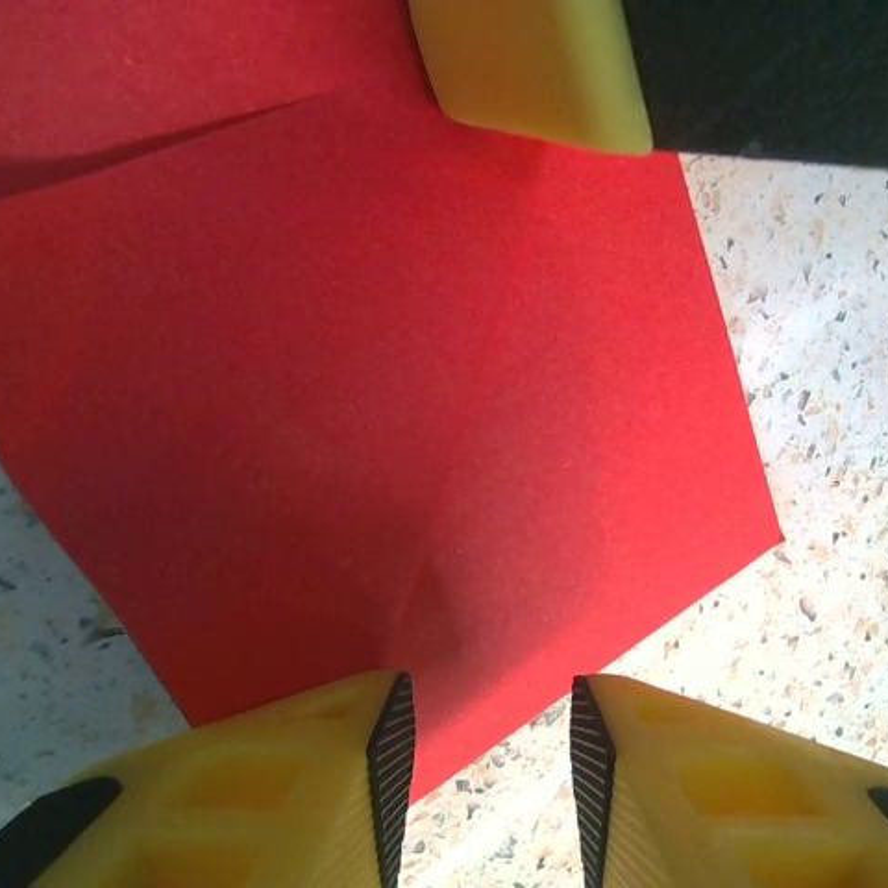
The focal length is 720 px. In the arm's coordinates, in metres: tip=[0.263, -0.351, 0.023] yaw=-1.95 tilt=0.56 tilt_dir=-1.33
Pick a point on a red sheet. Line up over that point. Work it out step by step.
Red sheet: at (357, 380)
Where the gripper would land: (454, 667)
Offset right in the picture: about -0.014 m
Offset up in the picture: about 0.042 m
Picture right, in the arm's axes = (cos(yaw), sin(yaw)) = (cos(-1.95), sin(-1.95)) = (-0.370, -0.929)
Picture up, in the arm's axes = (-sin(yaw), cos(yaw)) = (0.929, -0.370)
Move = offset right * picture right + offset up * picture up = -0.014 * (-0.370, -0.929) + 0.042 * (0.929, -0.370) = (0.044, -0.003) m
Goal = tip + move = (0.263, -0.351) + (0.044, -0.003) = (0.307, -0.354) m
Distance to move = sqrt(0.044^2 + (-0.003)^2) = 0.044 m
Lined up already (within 0.02 m)? 0.044 >= 0.02, so no
